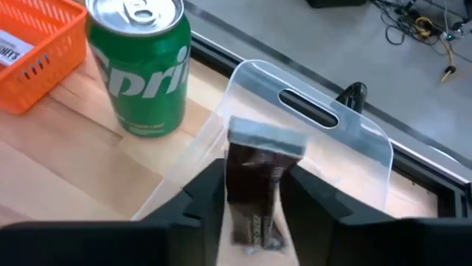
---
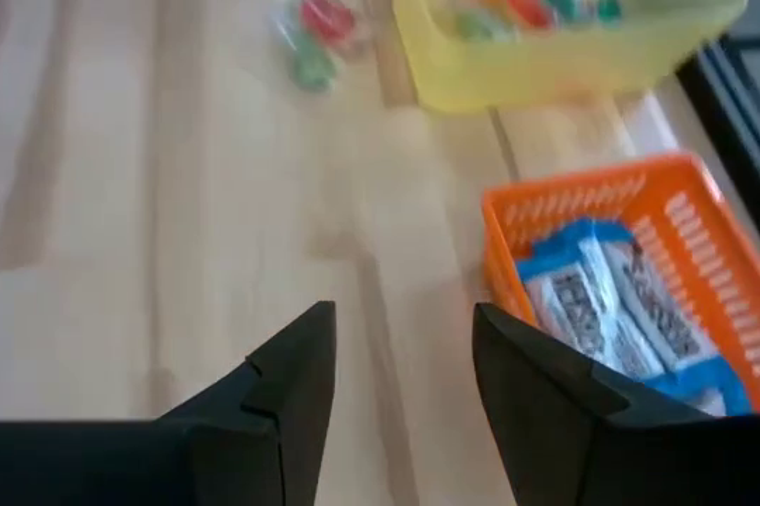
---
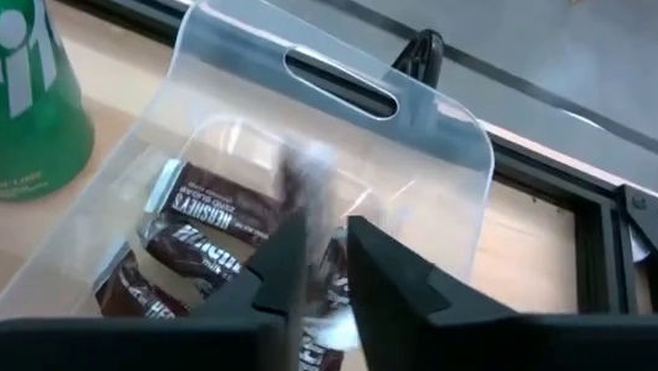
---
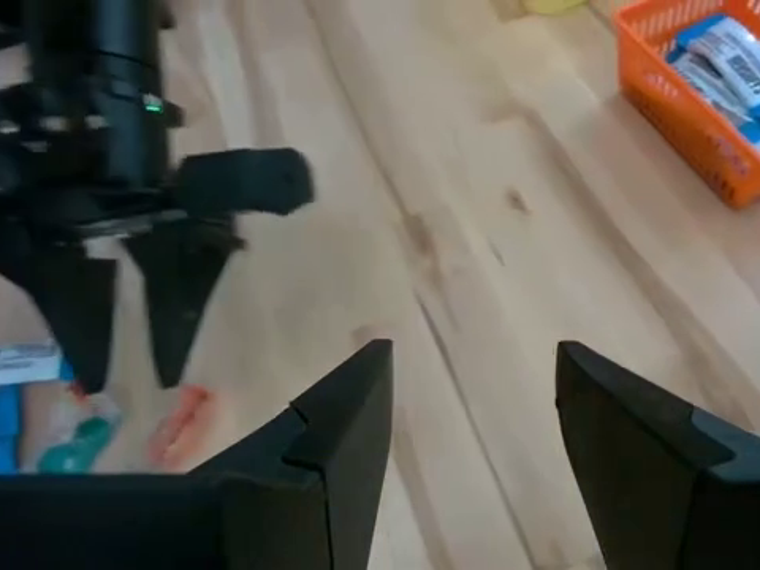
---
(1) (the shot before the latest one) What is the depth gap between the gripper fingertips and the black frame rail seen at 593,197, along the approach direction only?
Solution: roughly 13.4 cm
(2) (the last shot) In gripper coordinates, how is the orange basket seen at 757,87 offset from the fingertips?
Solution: right 18.4 cm, then up 5.7 cm, then forward 24.0 cm
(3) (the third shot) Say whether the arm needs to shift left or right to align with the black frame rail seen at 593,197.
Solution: right
